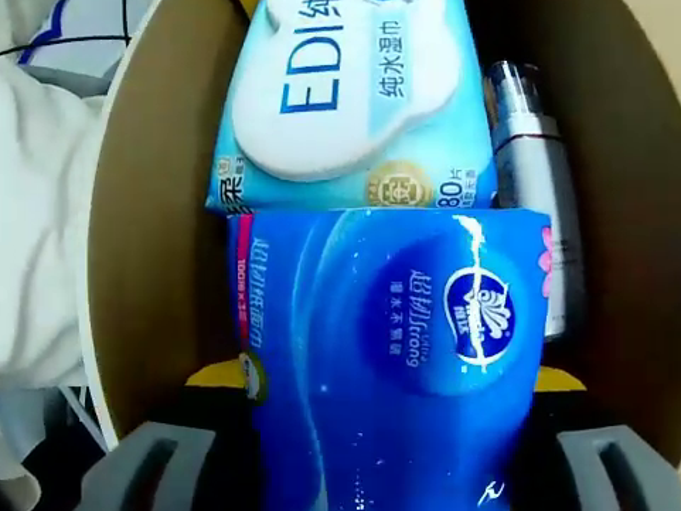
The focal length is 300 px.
What's the length of the vector from point column 463, row 145 to point column 603, row 173 in inches? Round it.
Somewhere around 2in.
For this image, is point column 215, row 130 less than 2in away from the camera? Answer yes or no.
no
If I'm looking through this camera, how far away is point column 603, row 173 in inches? Round it.
Its depth is about 3in.
How distant is point column 623, row 317 from point column 215, row 130 in inches? Round it.
My estimate is 7in.
Judge whether point column 622, row 179 lies more than 1.8in away from the camera. Answer yes or no.
yes
Depth reading at point column 153, row 194 in inches? Round it.
3in.
I'm checking: point column 180, row 180 further than 5.2in from the camera? Answer yes or no.
no
